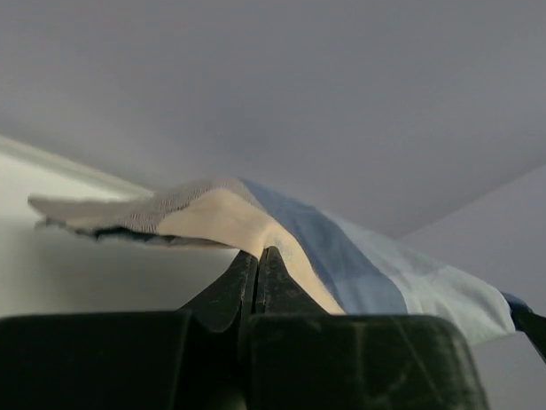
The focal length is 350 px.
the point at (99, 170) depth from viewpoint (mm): 573
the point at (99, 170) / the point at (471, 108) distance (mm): 651
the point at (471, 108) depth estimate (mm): 611
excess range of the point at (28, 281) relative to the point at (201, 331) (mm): 381
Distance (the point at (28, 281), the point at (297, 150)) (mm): 440
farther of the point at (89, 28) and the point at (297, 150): point at (297, 150)
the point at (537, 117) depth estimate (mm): 660
